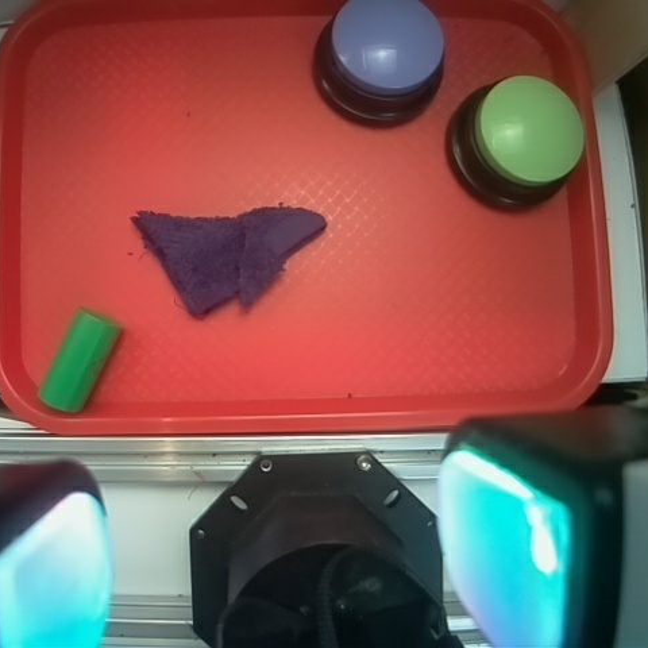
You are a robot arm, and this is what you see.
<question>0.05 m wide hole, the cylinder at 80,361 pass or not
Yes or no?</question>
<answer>Yes</answer>
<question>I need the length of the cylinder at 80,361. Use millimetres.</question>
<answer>63 mm.</answer>
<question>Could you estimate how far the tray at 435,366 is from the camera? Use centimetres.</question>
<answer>The camera is 29.2 cm from the tray at 435,366.</answer>
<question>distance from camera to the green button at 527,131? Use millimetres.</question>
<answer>Somewhere near 266 mm.</answer>
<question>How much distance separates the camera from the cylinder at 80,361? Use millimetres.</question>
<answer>About 268 mm.</answer>
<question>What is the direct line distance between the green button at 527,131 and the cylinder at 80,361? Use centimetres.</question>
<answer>About 30.9 cm.</answer>
